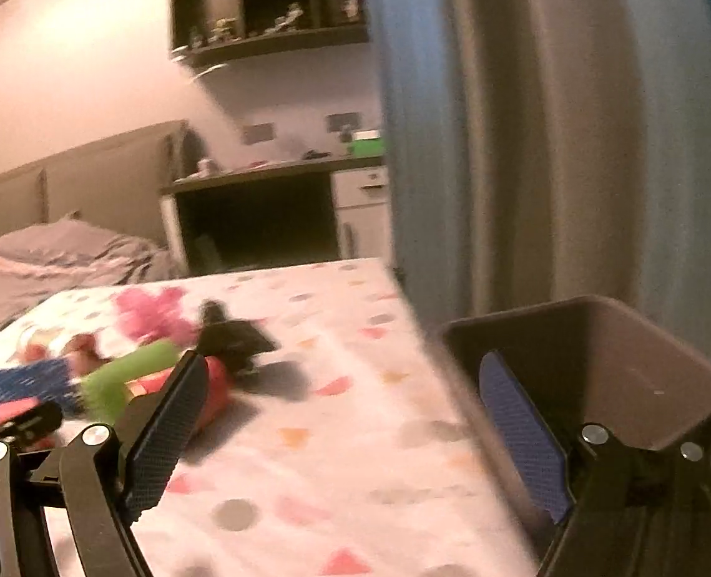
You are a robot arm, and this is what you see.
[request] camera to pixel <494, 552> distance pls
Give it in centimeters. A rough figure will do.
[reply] Looks like 18 centimeters.
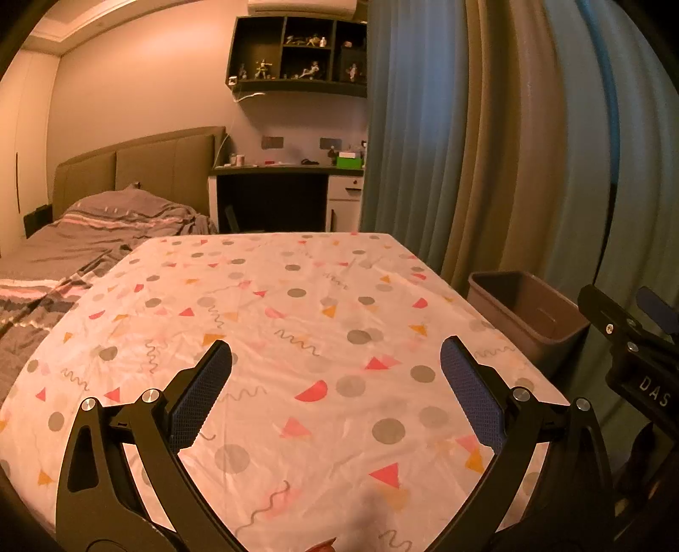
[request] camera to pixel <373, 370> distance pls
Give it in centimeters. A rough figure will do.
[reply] Looks like 29 centimeters.
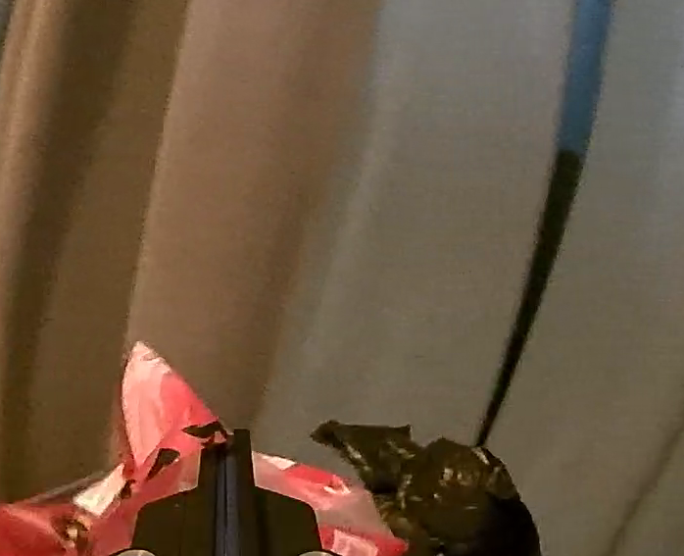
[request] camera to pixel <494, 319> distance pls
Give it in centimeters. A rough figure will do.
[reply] Looks like 34 centimeters.
